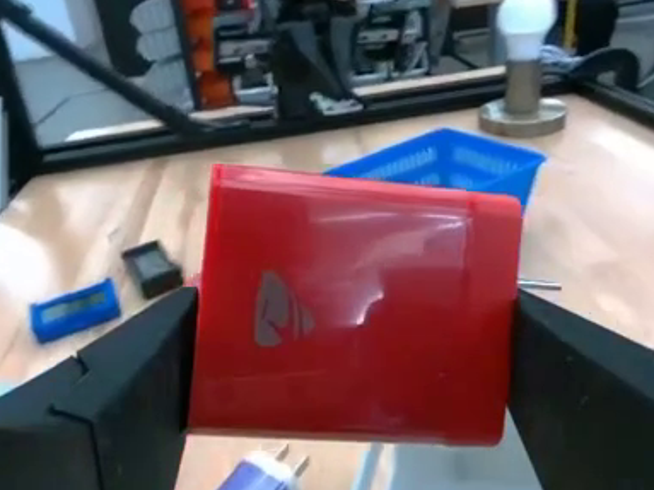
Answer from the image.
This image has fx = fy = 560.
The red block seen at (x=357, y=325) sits 8.7cm from the camera.
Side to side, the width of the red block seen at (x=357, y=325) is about 5.2cm.
